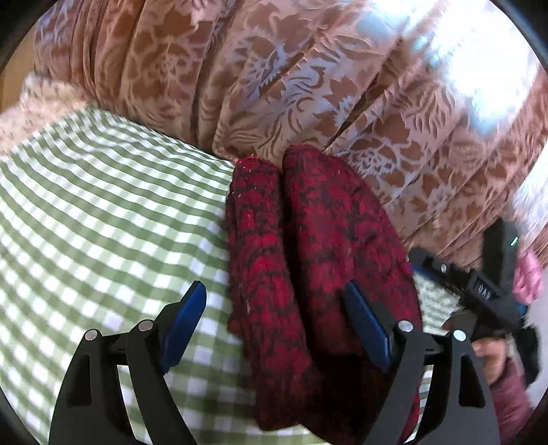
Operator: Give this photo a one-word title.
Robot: Laundry
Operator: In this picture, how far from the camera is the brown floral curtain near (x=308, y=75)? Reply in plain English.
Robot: 24.9 centimetres.
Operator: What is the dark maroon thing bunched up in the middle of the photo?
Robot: It is a piece of soft, folded fabric that looks like a garment.
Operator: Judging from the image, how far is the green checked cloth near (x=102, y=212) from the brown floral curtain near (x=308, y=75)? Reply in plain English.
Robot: I'd say 32.6 centimetres.
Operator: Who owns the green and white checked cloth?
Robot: I can't tell from the photo who owns it.
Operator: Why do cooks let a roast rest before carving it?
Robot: To keep the juices in
